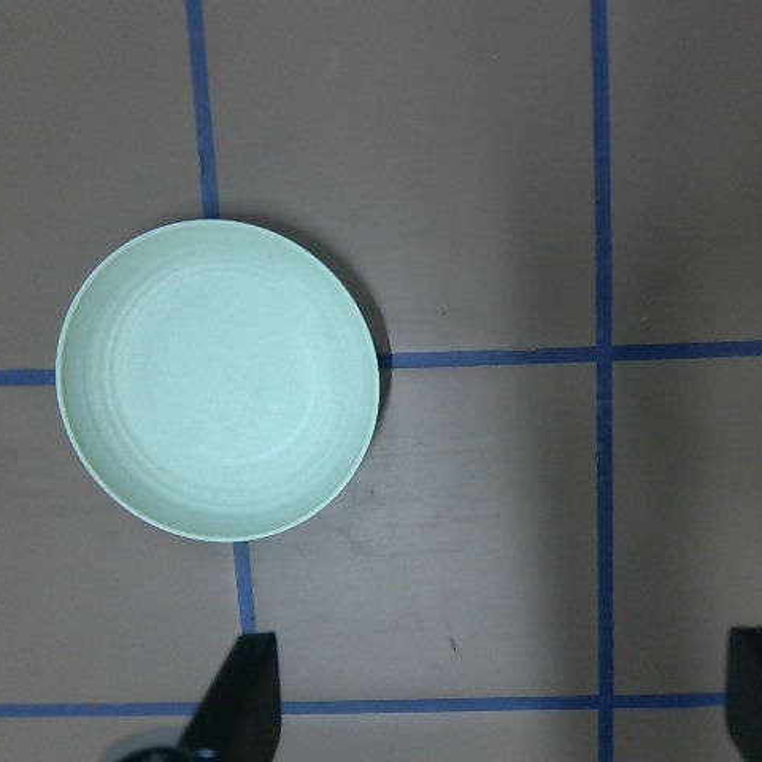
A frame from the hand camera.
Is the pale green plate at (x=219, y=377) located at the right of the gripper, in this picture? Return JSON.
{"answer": false}
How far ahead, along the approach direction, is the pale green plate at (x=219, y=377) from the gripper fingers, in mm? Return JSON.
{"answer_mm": 317}
